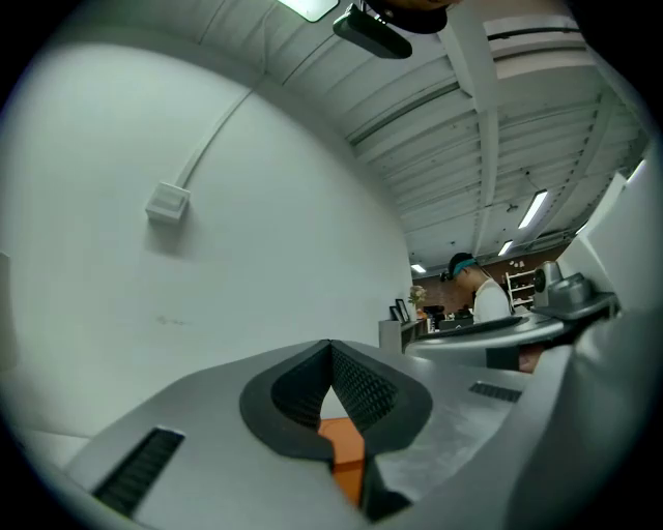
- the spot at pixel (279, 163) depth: 22 in
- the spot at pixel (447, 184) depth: 68 in
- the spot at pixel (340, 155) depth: 40 in
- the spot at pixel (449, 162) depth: 54 in
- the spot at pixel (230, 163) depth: 16 in
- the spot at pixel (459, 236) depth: 121 in
